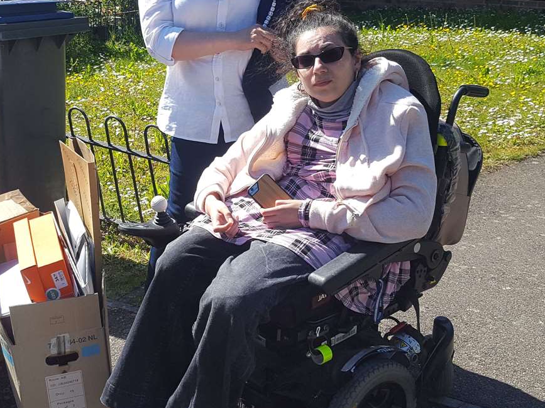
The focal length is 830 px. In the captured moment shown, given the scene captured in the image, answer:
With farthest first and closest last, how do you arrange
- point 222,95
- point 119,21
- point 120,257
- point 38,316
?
point 119,21
point 120,257
point 222,95
point 38,316

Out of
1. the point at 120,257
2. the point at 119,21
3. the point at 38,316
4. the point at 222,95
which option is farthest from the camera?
the point at 119,21

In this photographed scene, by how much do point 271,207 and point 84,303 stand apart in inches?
28.0

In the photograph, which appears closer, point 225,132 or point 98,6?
point 225,132

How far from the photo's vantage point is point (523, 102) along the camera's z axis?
25.5ft

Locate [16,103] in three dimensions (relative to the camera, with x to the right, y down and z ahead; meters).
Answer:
(-1.28, -0.50, 4.05)

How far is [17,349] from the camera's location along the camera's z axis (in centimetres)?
275

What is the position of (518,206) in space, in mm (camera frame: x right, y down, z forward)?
(1541, 12, 5509)

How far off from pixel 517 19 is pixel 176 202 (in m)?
10.00

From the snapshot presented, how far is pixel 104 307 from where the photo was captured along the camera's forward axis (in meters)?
2.87

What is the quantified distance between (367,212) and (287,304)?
15.3 inches

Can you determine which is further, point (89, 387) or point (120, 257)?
point (120, 257)

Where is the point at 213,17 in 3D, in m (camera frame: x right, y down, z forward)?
(-0.22, -0.71, 3.14)

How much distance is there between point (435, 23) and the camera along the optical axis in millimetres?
12099

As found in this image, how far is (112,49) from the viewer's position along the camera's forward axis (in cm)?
968

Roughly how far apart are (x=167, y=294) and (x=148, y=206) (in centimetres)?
265

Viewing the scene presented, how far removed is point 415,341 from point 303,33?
3.85ft

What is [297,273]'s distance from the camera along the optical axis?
103 inches

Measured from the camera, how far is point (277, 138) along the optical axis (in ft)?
9.68

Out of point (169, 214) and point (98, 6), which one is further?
point (98, 6)

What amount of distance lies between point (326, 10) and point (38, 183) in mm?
2006

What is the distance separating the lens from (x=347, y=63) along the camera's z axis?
2.82 meters

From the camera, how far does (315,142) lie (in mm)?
2938
